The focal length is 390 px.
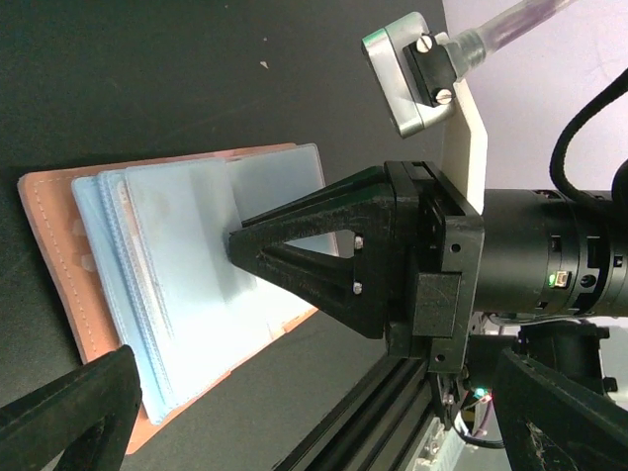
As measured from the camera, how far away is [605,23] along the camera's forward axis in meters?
0.575

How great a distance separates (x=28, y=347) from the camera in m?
0.123

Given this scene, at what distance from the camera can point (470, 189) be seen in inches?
5.63

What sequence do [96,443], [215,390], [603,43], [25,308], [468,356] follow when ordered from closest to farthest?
[96,443]
[25,308]
[215,390]
[468,356]
[603,43]

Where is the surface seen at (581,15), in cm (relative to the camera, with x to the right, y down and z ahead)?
(40.7, -33.5, 58.9)

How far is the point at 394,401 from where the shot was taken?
324mm

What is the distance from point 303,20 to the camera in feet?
0.916

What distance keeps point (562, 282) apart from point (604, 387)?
287 mm

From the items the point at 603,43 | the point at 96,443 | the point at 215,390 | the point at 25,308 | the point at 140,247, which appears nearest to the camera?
the point at 96,443

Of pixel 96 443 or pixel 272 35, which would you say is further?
pixel 272 35

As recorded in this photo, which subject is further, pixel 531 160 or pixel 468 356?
pixel 531 160

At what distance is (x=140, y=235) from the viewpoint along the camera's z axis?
14.5 centimetres

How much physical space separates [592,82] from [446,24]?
25.8 cm

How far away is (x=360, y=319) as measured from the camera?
16.7cm

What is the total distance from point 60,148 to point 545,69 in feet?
2.340

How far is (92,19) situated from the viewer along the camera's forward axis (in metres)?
0.153

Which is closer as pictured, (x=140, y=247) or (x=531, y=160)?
(x=140, y=247)

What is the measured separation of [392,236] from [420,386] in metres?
0.277

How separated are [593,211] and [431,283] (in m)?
0.077

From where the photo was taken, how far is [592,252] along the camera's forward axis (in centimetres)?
14.8

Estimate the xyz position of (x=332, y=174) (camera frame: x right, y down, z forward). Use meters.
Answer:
(0.014, -0.045, 0.287)

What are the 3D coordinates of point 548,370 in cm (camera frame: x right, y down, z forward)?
(4.9, 2.8, 8.0)

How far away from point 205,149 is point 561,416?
0.573 ft
